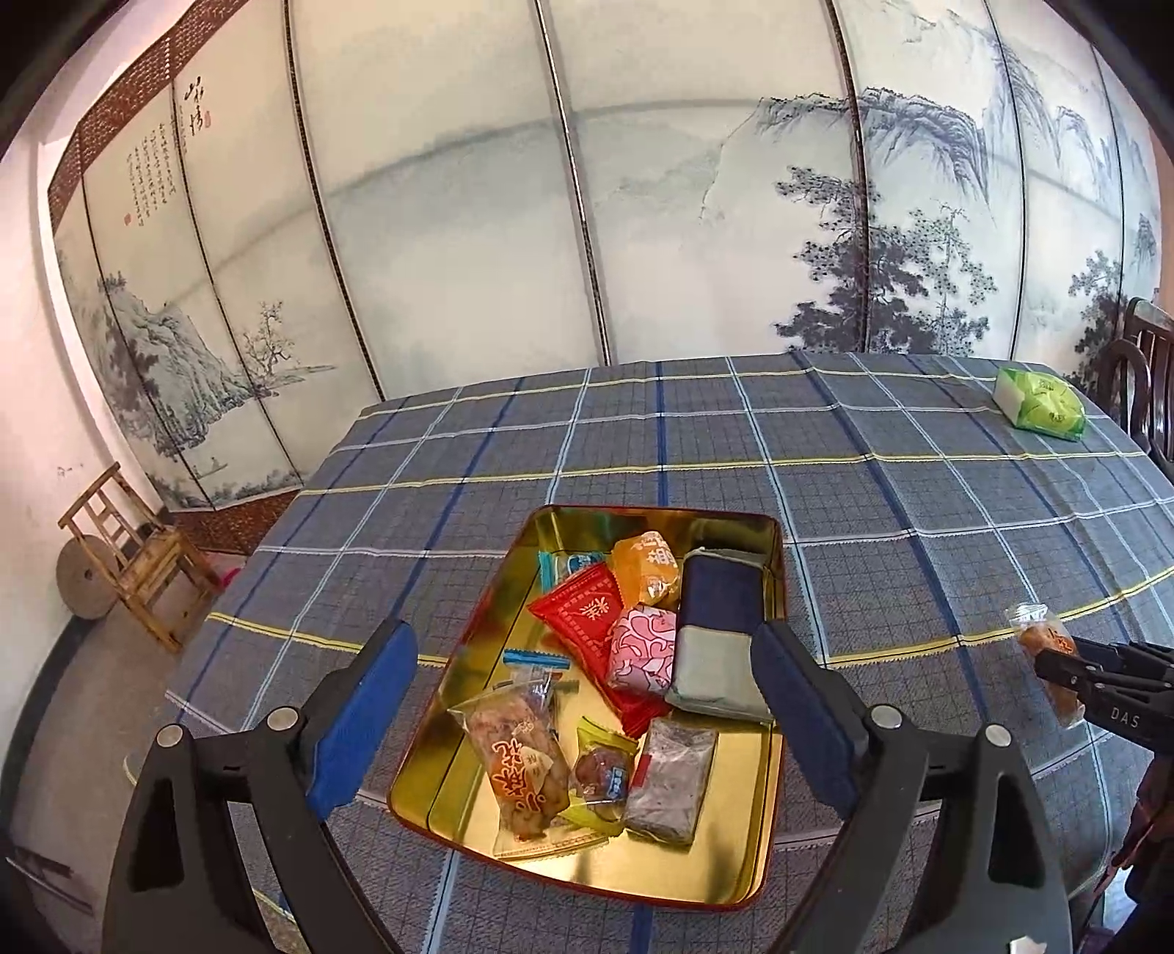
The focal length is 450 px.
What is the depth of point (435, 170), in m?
0.608
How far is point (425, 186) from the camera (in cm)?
62.6
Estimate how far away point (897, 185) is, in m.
0.505
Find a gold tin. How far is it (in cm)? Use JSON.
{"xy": [442, 796], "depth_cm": 21.0}
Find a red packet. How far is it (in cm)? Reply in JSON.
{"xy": [580, 607], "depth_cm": 28.1}
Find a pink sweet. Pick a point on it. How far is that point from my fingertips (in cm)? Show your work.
Where the fingertips would meet: at (583, 617), depth ≈ 13.1 cm
Pink sweet: at (642, 634), depth ≈ 23.9 cm
Ahead = object depth - fingertip depth = 23.9 - 13.1 = 10.8 cm
Right of the fingertips ≈ 3.2 cm
Down from the fingertips ≈ 3.9 cm
Distance = sqrt(ahead^2 + right^2 + down^2) = sqrt(10.8^2 + 3.2^2 + 3.9^2) = 11.9 cm
